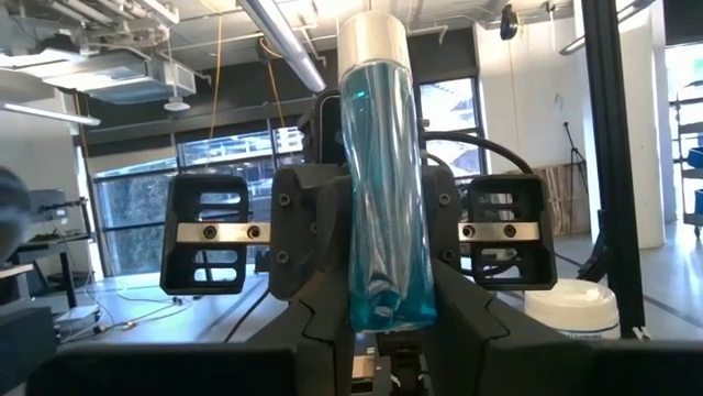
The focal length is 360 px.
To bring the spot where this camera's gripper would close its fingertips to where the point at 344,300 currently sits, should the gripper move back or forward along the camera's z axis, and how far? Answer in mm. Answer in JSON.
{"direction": "back", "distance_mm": 35}

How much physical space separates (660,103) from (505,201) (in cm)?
513.0

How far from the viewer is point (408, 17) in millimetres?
4353

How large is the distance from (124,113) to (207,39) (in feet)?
6.361

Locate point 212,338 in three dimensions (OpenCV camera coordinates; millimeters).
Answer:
(-1273, 1233, 3188)

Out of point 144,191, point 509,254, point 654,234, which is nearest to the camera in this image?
point 509,254

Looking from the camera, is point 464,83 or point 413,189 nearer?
point 413,189

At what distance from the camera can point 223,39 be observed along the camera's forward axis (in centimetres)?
440.6

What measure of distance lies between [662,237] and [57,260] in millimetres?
7019

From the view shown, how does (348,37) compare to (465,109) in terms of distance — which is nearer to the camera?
(348,37)

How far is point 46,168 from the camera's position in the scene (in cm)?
465.4

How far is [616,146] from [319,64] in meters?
4.750

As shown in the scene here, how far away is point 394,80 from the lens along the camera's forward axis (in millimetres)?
93

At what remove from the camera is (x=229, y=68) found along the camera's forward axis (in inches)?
198.00

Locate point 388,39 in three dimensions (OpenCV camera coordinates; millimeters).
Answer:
(10, -46, 100)

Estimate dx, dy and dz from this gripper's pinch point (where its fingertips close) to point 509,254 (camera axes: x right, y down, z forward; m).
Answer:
(0.065, 0.007, 0.062)

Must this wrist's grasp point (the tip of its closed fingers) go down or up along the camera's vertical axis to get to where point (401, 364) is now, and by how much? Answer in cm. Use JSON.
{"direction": "down", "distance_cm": 26.1}

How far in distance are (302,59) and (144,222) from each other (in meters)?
3.483

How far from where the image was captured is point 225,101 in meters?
5.055

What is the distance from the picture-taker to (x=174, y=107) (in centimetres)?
484.2

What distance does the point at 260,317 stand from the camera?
136.43 inches

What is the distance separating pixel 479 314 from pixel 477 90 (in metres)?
5.318

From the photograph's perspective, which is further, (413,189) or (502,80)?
(502,80)

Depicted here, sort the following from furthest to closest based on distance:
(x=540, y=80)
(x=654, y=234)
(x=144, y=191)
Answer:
1. (x=144, y=191)
2. (x=540, y=80)
3. (x=654, y=234)

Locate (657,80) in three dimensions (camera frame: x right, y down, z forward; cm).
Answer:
(334.7, -132.6, 387.5)

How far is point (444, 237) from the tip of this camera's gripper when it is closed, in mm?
50

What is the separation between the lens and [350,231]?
3.54 inches
